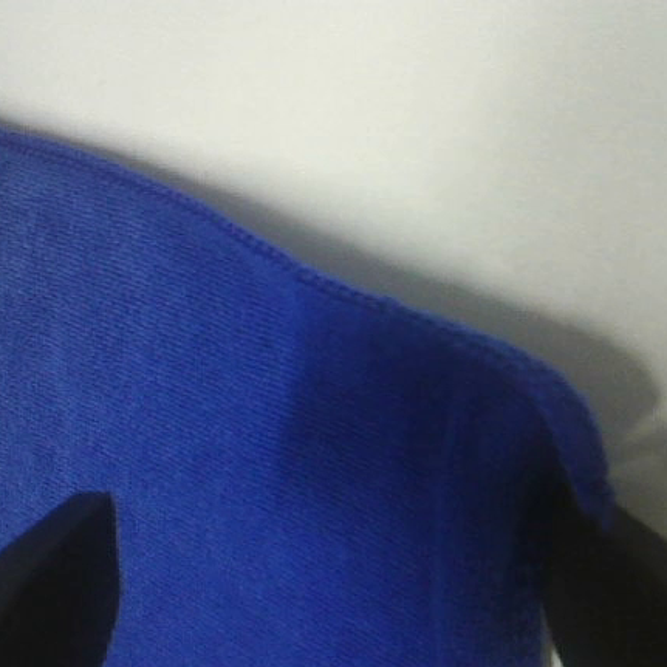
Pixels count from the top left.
If the end effector should aim straight at the royal-blue fuzzy cloth towel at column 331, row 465, what in-plane move is needed, in cm?
Right: 0.1 centimeters and up: 0.3 centimeters.
what's the forward distance to the royal-blue fuzzy cloth towel from the fingertips along the tool axis
I need it in cm.
2.0 centimeters.
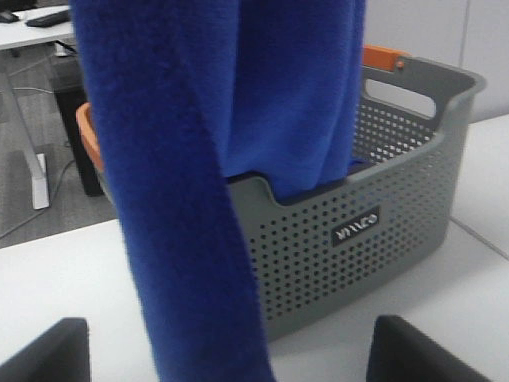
what's the forward distance to the grey perforated basket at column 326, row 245 from the fingertips along the tool axis
[a] 31.0 centimeters
[b] 15.8 centimeters
a
